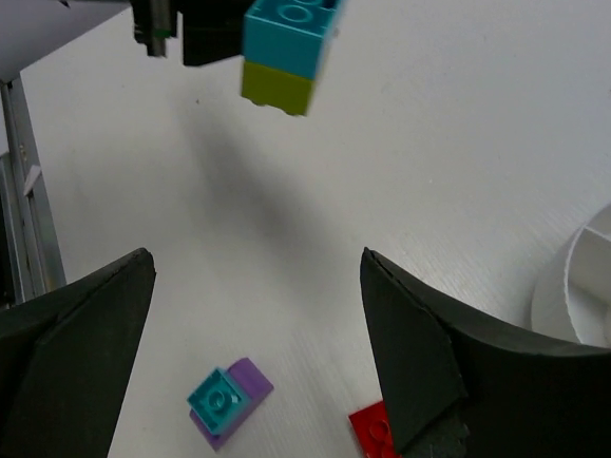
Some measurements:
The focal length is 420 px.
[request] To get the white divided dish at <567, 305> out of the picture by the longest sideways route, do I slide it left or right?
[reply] left
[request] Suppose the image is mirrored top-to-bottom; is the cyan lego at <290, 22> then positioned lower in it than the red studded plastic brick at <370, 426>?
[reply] yes
